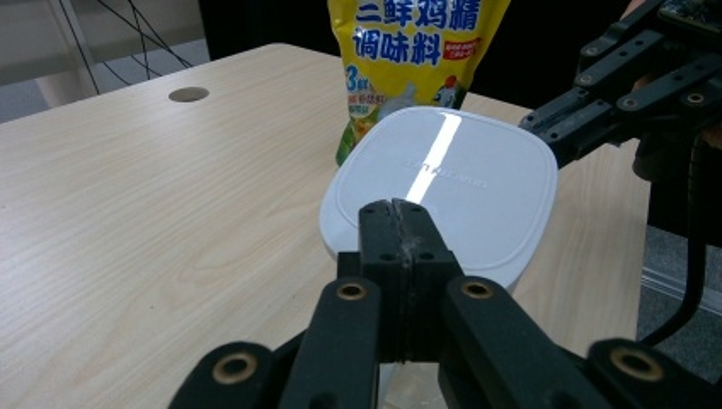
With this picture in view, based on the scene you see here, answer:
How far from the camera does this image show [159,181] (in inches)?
12.89

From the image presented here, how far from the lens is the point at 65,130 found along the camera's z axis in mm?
389

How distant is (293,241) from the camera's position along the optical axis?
0.278m

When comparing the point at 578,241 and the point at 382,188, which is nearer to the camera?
the point at 382,188

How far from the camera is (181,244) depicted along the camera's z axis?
26.9 centimetres

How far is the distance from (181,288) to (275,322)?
0.068 metres

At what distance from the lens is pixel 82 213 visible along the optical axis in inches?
11.36

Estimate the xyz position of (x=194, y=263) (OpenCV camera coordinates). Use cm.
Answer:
(-11.5, 4.1, 25.6)

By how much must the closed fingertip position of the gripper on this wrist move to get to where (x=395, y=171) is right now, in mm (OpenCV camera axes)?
(4, -20, 28)

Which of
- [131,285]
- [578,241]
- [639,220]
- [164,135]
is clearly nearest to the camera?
[131,285]

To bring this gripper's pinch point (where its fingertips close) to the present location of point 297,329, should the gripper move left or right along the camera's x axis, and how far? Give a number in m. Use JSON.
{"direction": "left", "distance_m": 0.048}

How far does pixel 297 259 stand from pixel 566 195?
0.823ft

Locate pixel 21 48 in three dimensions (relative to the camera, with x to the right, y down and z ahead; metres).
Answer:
(-1.204, -0.553, 1.303)

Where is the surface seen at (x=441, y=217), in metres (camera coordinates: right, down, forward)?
(0.026, 0.004, 0.118)

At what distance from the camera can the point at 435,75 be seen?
27.8cm

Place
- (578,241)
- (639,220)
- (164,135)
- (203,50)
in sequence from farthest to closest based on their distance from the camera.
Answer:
(203,50)
(164,135)
(639,220)
(578,241)

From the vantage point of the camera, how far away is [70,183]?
12.52 inches

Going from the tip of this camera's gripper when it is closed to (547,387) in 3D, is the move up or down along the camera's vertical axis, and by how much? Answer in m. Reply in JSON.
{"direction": "down", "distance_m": 0.017}

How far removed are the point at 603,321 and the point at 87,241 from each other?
0.359 meters

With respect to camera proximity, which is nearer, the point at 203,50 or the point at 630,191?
the point at 630,191

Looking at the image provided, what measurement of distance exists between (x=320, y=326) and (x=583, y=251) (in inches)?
11.18

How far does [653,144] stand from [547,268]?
104 millimetres

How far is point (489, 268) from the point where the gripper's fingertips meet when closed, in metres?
0.031

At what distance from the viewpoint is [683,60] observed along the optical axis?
178 mm

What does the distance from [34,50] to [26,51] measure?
0.027 m

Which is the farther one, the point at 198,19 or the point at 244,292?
the point at 198,19

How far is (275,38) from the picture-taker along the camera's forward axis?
143.0 centimetres
